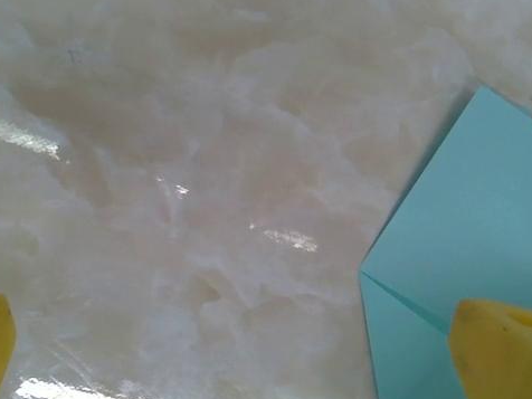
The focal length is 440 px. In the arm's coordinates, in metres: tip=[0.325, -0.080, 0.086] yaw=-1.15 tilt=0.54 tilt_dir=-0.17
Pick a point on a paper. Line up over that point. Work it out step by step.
Paper: at (493, 224)
Where the gripper would land: (168, 245)
Error right in the picture ≈ 0.152 m
Error up in the picture ≈ 0.003 m
Picture right, in the arm's axes = (cos(yaw), sin(yaw)) = (cos(-1.15), sin(-1.15)) = (0.408, -0.913)
Picture up, in the arm's axes = (-sin(yaw), cos(yaw)) = (0.913, 0.408)
Move = error right · picture right + error up · picture up = 0.152 · (0.408, -0.913) + 0.003 · (0.913, 0.408) = (0.065, -0.138) m
Goal = tip + move = (0.325, -0.080) + (0.065, -0.138) = (0.390, -0.218) m
Distance to move = √(0.065² + (-0.138)²) = 0.153 m
Lined up to begin with (within 0.02 m)? 0.153 ≥ 0.02, so no
